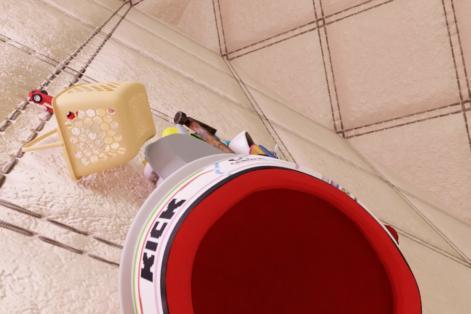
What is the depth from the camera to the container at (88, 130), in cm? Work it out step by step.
Opposite edges: (22, 150), (150, 106)
Real span across the view ≈ 21.4 cm
Apparent span = √((150 − 22)² + (150 − 106)²) = 135 px
Focal length ≈ 480 px
Distance from the camera = focal length × real span / apparent span = 480 × 21.4 / 135 = 76.1 cm
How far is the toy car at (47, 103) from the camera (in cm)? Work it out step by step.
Opposite edges: (29, 91), (74, 118)
Real span across the view ≈ 9.6 cm
Apparent span = √((74 − 29)² + (118 − 91)²) = 52 px
Distance from the camera = focal length × real span / apparent span = 480 × 9.6 / 52 = 88.6 cm
